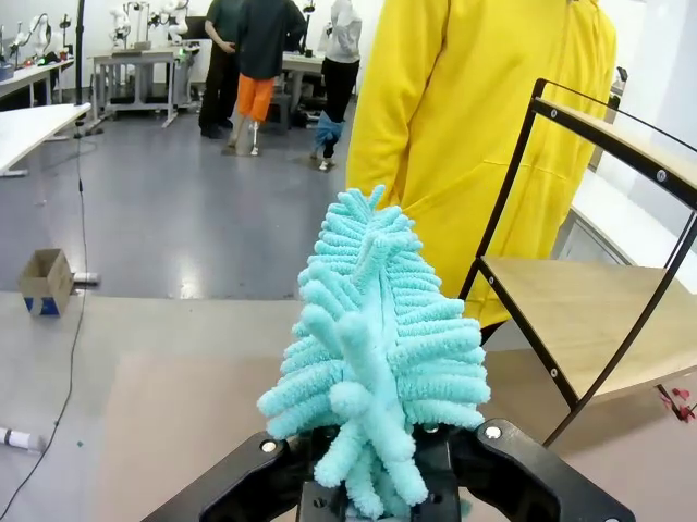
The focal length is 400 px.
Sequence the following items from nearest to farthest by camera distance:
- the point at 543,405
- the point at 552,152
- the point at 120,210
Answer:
1. the point at 543,405
2. the point at 552,152
3. the point at 120,210

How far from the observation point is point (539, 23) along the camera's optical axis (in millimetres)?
466

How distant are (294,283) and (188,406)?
1.598m

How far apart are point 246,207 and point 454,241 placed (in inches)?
81.59

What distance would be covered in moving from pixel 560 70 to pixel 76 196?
296.9 cm

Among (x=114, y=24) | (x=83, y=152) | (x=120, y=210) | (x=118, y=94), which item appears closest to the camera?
(x=120, y=210)

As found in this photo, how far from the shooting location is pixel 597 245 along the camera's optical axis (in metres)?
1.088

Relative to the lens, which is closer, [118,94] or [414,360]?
[414,360]

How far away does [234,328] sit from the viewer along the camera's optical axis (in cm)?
164.8

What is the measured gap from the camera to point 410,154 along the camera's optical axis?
62.0cm

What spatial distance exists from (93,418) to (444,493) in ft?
4.964

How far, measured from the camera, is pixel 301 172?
3088 millimetres

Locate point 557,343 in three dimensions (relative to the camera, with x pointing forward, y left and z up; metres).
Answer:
(0.310, -0.183, -0.067)

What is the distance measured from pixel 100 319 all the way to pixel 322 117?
228.8 centimetres

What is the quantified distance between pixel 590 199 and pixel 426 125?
1.083m

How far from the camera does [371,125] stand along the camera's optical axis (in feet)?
1.905

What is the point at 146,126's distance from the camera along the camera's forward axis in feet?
11.931

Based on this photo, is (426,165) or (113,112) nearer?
(426,165)

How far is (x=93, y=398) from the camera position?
121.1cm

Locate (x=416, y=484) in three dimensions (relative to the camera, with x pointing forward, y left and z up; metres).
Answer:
(0.077, -0.015, -0.048)

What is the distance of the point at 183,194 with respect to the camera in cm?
254.0

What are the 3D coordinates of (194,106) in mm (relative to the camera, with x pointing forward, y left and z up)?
(4064, 1784, 1863)

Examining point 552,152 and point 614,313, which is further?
point 552,152
